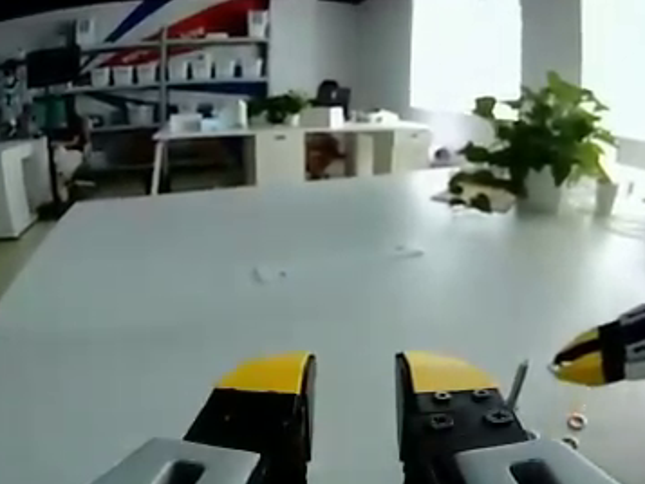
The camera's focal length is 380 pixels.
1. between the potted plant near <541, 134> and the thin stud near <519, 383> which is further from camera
The potted plant.
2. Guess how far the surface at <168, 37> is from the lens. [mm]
4946 millimeters.
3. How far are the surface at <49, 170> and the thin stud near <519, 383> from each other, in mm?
4639 millimeters.
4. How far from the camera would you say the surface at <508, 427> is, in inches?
3 inches.
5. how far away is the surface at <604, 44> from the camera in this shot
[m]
1.85 meters.
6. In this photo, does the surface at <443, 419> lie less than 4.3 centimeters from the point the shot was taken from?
No.
